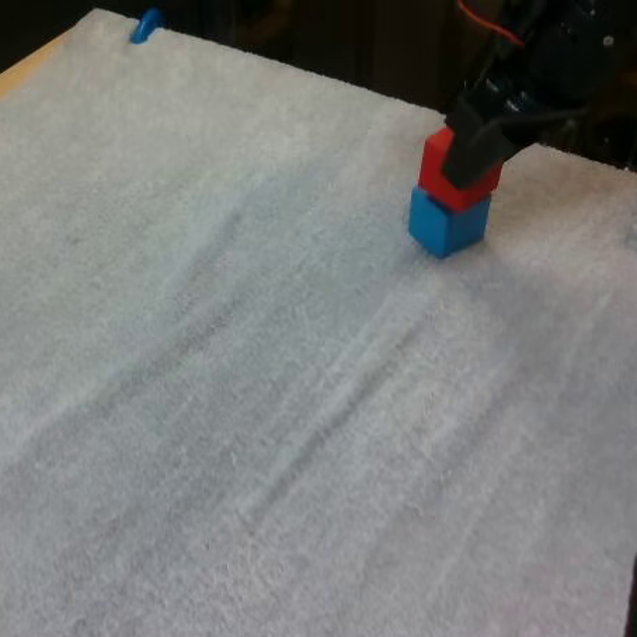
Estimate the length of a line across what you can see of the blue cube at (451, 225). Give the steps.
Physical span ≈ 5.1 cm
Opposite edges: (409, 219), (484, 231)
Apparent span = sqrt((484 - 409)^2 + (231 - 219)^2) = 76 px
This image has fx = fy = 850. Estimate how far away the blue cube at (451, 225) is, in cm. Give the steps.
Depth = focal length * physical span / apparent span = 850 * 5.1 / 76 = 57.0 cm
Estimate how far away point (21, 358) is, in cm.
53.2
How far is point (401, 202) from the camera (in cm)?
61.0
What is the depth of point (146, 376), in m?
0.520
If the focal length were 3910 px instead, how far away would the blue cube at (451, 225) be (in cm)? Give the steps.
Depth = focal length * physical span / apparent span = 3910 * 5.1 / 76 = 262.4 cm
